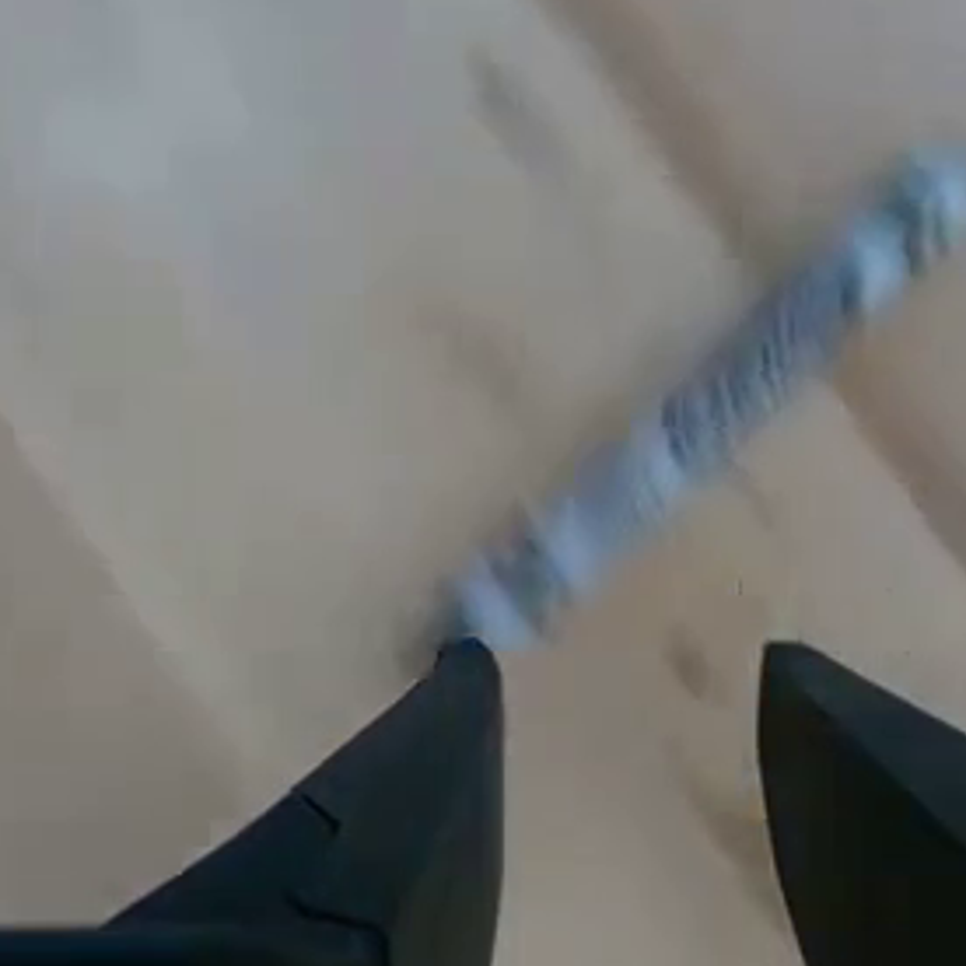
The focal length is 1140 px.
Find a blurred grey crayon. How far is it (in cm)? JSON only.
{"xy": [722, 439], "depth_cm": 13.8}
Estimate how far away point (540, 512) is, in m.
0.14
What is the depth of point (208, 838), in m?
0.15
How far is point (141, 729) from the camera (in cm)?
14.6
